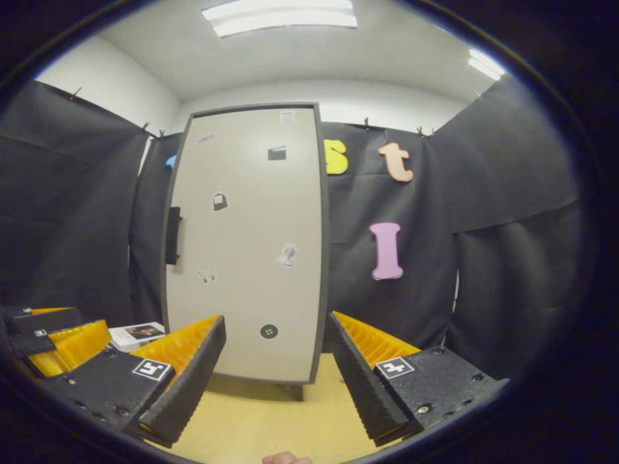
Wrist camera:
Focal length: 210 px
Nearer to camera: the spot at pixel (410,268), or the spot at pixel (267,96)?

The spot at pixel (410,268).

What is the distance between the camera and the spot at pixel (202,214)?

0.435 m.

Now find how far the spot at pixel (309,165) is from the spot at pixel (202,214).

0.289 m.

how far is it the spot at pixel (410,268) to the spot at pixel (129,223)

1.634 m.

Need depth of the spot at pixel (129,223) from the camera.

0.912 m.

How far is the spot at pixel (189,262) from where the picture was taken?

0.418 m.

